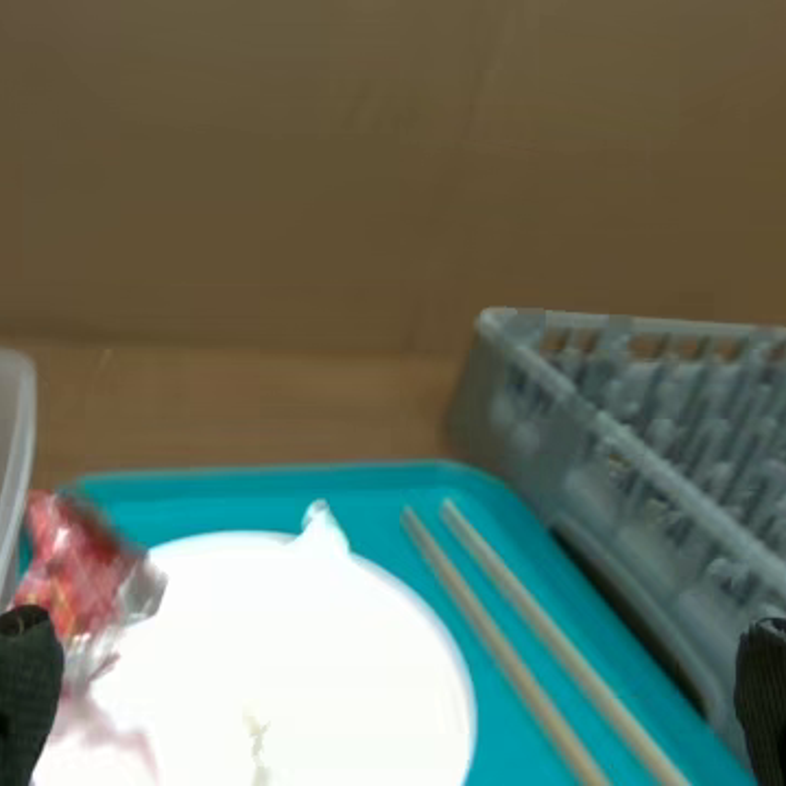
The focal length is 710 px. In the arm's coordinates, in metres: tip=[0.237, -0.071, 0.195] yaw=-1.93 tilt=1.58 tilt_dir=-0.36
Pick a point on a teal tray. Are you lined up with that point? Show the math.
Teal tray: pixel (164, 505)
Going straight down, the gripper lands: below the picture
Error right in the picture ≈ -0.096 m
Error up in the picture ≈ 0.275 m
Picture right, in the arm's axes = (cos(yaw), sin(yaw)) = (cos(-1.93), sin(-1.93)) = (-0.352, -0.936)
Picture up, in the arm's axes = (-sin(yaw), cos(yaw)) = (0.936, -0.352)
Move = error right × picture right + error up × picture up = -0.096 × (-0.352, -0.936) + 0.275 × (0.936, -0.352) = (0.291, -0.007) m
Goal = tip + move = (0.237, -0.071) + (0.291, -0.007) = (0.528, -0.078) m
Distance to move = √(0.291² + (-0.007)²) = 0.291 m
Lined up (within 0.02 m)? 0.291 ≥ 0.02, so no
